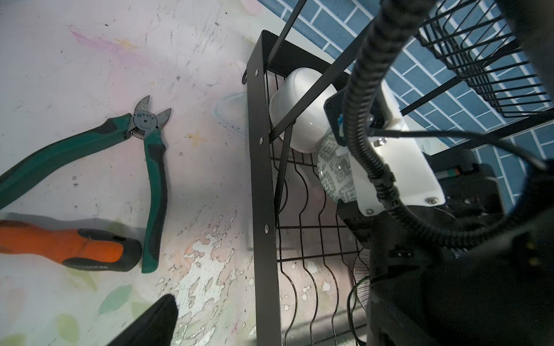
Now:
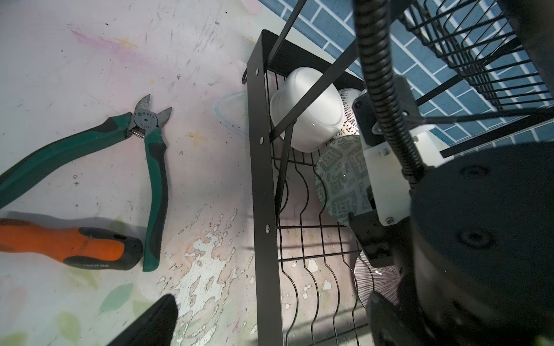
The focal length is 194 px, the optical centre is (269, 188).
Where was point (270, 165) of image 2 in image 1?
[270, 166]
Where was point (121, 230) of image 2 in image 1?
[120, 232]
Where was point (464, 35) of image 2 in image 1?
[463, 36]
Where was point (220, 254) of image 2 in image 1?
[219, 256]
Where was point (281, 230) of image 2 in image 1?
[280, 230]
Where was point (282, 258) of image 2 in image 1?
[281, 258]
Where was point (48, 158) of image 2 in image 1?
[47, 159]
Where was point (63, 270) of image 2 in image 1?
[62, 271]
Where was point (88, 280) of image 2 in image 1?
[87, 281]
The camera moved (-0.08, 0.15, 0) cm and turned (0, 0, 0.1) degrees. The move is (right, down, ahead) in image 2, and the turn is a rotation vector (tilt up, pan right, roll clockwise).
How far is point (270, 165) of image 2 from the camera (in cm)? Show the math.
In image 1: (270, 166)
Lens distortion: small
With the camera's turn undone = (270, 166) rotated by (0, 0, -0.1) degrees = (270, 166)
Shift in y = 166 - 165 = 1 px, too small to triangulate
Estimated depth ≈ 20.4 cm
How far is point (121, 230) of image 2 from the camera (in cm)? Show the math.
In image 1: (120, 232)
Lens distortion: small
With the camera's turn undone = (120, 232) rotated by (0, 0, -0.1) degrees = (120, 232)
Shift in y = 232 - 230 = 2 px, too small to triangulate
Estimated depth ≈ 18.9 cm
